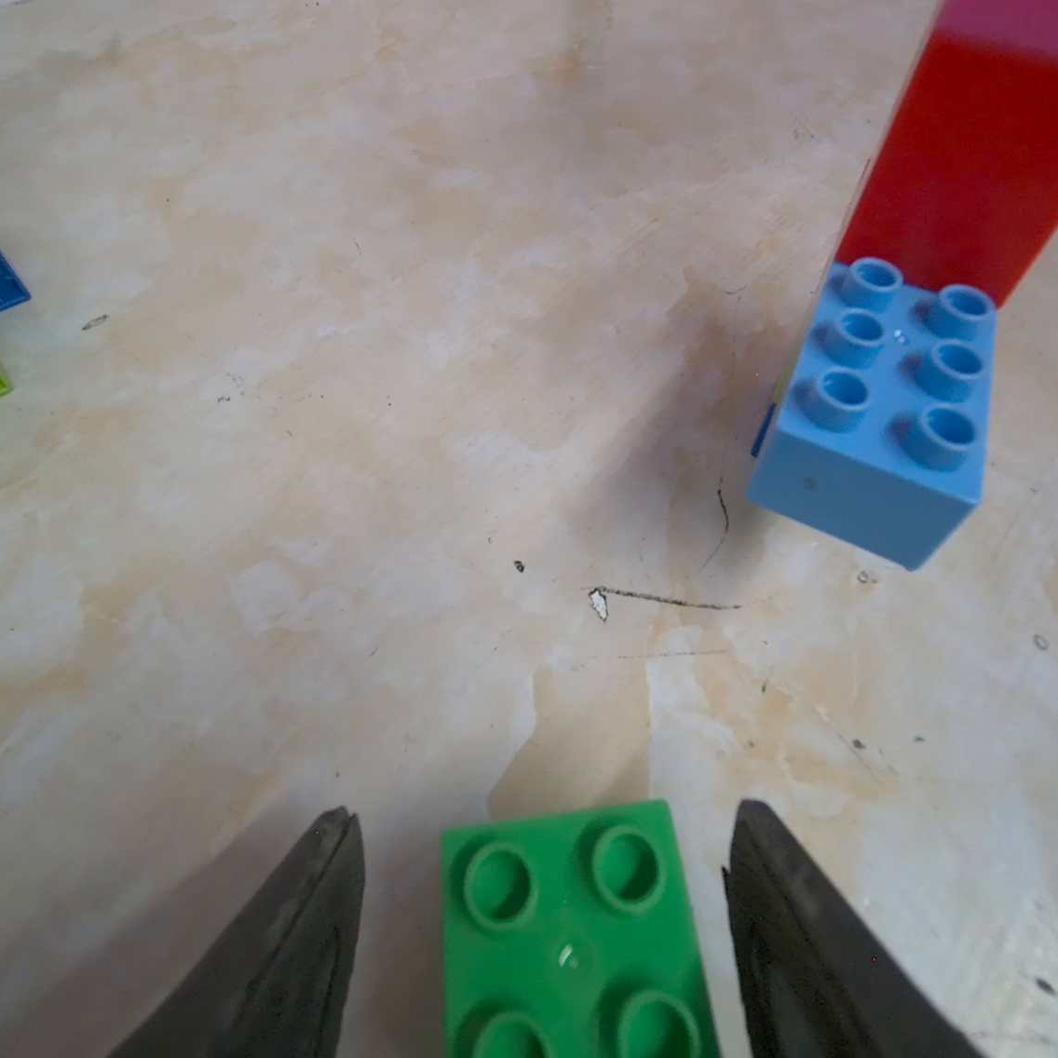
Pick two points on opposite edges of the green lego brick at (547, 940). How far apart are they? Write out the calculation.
Real span ≈ 3.0 cm
Opposite edges: (444, 943), (695, 937)
Apparent span = √((695 − 444)² + (943 − 937)²) = 251 px
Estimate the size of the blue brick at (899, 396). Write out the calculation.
Real span ≈ 4.7 cm
Opposite edges: (840, 538), (946, 287)
Apparent span = √((946 − 840)² + (538 − 287)²) = 272 px
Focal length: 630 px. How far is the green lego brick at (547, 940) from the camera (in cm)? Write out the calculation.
Distance from the camera = focal length × real span / apparent span = 630 × 3.0 / 251 = 7.5 cm
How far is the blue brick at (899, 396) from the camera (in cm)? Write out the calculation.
Distance from the camera = focal length × real span / apparent span = 630 × 4.7 / 272 = 10.9 cm
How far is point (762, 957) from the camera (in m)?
0.083
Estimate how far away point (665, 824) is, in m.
0.083
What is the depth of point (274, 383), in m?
0.185
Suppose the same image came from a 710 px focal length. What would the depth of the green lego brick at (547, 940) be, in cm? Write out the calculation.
Distance from the camera = focal length × real span / apparent span = 710 × 3.0 / 251 = 8.5 cm
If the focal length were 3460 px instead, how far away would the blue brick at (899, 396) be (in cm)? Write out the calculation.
Distance from the camera = focal length × real span / apparent span = 3460 × 4.7 / 272 = 59.8 cm
